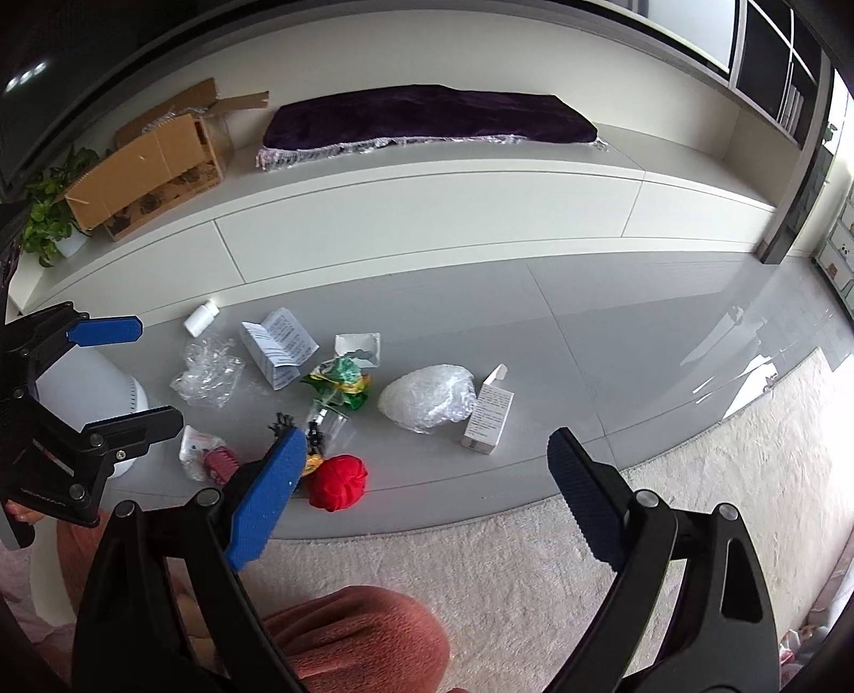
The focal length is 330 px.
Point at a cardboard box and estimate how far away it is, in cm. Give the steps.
Pixel: (484, 429)
Edges: (475, 402), (507, 414)
Size in the image = √((507 − 475)² + (414 − 402)²) = 34 px
True size ≈ 4.8 cm
Distance = focal length × true size / size in the image = 330 × 4.8 / 34 = 46.6 cm
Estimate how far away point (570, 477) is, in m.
0.09
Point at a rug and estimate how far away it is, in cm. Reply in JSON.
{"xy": [514, 586], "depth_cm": 32.6}
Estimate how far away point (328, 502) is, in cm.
36.2
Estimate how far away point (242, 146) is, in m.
0.63
